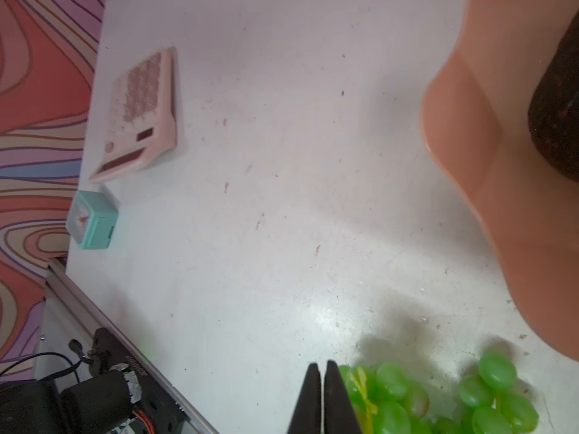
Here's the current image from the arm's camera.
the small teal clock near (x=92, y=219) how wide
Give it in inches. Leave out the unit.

2.6

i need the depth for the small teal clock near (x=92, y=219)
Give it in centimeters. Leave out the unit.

34.4

